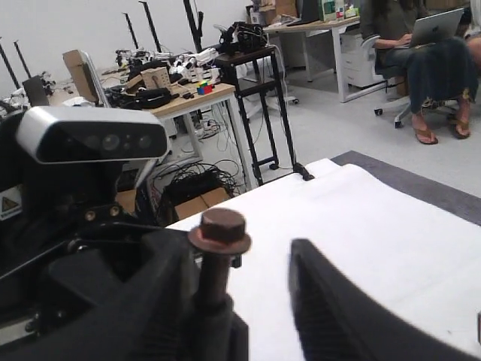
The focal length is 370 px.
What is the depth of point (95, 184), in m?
0.209
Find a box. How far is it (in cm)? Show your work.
Pixel: (218, 195)
Edge pixels: (176, 214), (225, 193)
Apparent size = √((225 − 176)² + (214 − 193)²) = 53 px
Real size ≈ 28.9 cm
Depth = focal length × real size / apparent size = 370 × 28.9 / 53 = 201.8 cm
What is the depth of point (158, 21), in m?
3.776
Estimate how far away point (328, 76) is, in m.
4.426
